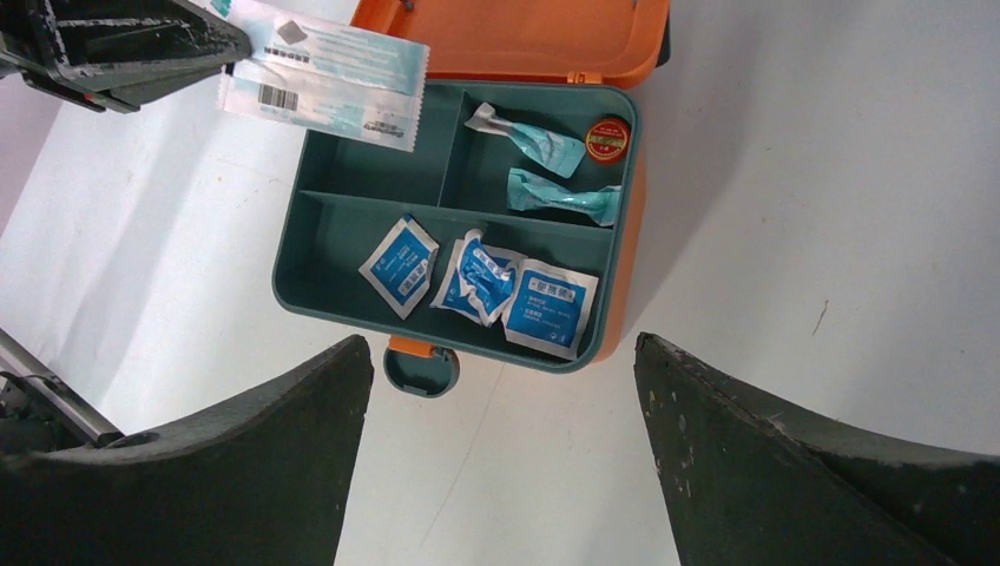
- Describe the white-and-teal pack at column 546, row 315's position with the gripper's fingertips as the reference point: three values x, y, z in cm, camera axes x right, y down, z forward.
= (2.4, 0.0, 13.3)
- pos of the lid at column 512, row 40 relative to cam, x right, y down, z forward, in cm
= (0.6, -16.4, 33.8)
